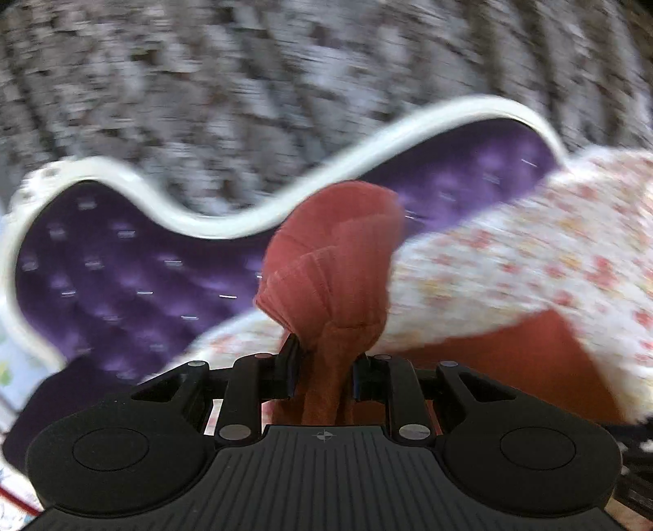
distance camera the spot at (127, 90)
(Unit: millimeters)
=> Approx. 471 millimeters
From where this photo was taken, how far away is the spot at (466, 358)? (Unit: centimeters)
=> Approx. 29.6 centimeters
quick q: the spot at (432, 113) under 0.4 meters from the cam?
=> No
